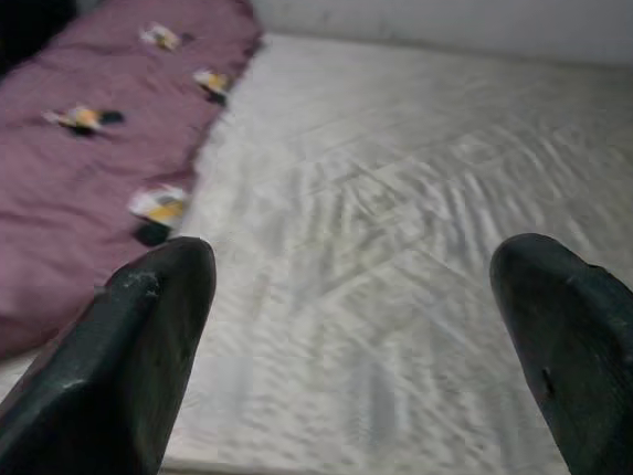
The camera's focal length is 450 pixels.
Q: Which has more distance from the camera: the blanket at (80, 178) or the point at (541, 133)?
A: The point at (541, 133)
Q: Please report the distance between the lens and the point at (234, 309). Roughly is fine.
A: Approx. 56cm
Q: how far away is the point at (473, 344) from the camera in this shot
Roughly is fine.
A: Approx. 54cm
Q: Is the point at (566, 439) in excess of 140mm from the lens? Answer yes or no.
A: No
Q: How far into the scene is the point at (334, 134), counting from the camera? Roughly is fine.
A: Approx. 93cm
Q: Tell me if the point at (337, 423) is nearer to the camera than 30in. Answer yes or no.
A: Yes
